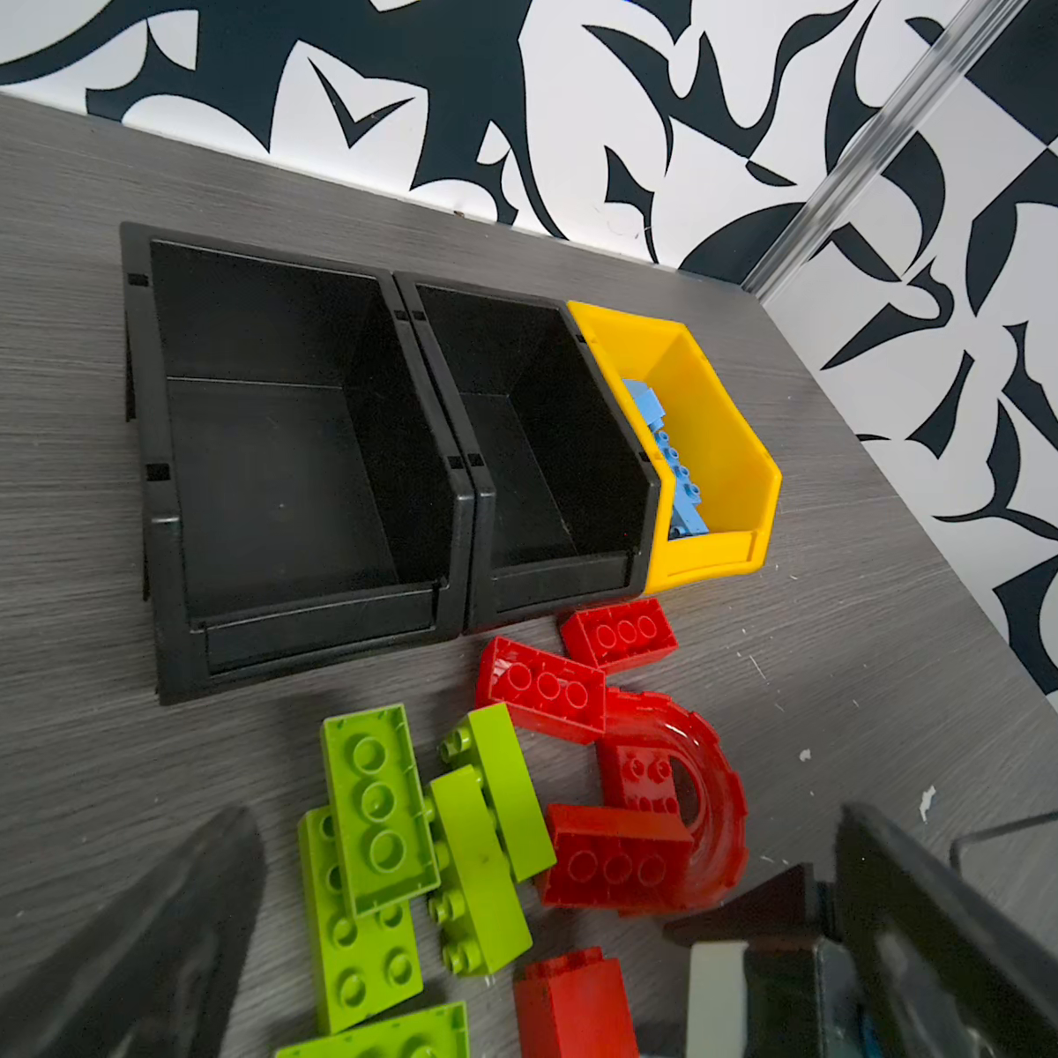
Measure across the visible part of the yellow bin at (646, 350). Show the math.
True size ≈ 18.7 cm
Edges: (656, 319), (725, 576)
Size in pixels = √((725 − 656)² + (576 − 319)²) = 266 px
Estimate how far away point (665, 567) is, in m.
0.364
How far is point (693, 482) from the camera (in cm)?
45.4
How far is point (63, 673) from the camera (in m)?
0.227
